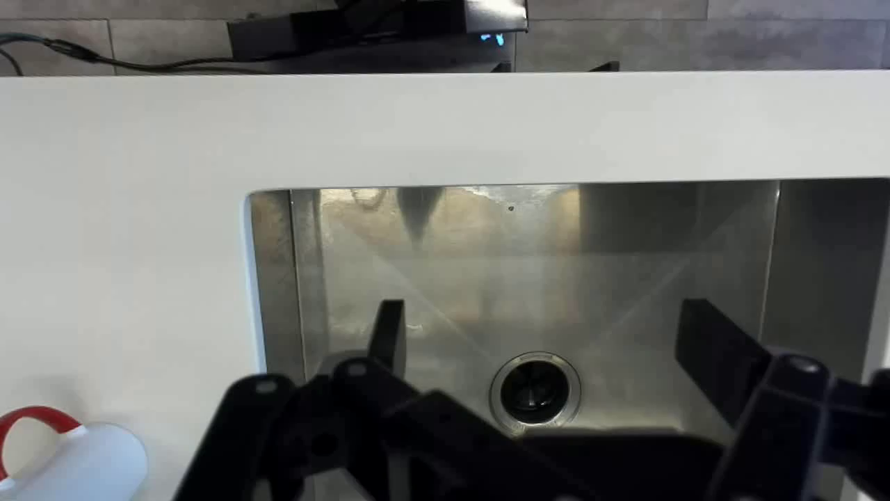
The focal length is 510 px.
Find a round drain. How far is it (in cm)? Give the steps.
Location: (536, 387)
Endpoints: (490, 399), (579, 383)
Size in the image = sqrt((579 - 490)**2 + (399 - 383)**2) = 90 px
Physical size ~ 11.5 cm
Distance = focal length * physical size / size in the image = 510 * 11.5 / 90 = 65.2 cm
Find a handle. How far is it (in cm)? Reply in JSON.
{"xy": [53, 418], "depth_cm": 39.2}
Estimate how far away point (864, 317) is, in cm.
50.0
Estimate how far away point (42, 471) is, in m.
0.362
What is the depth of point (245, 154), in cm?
38.7
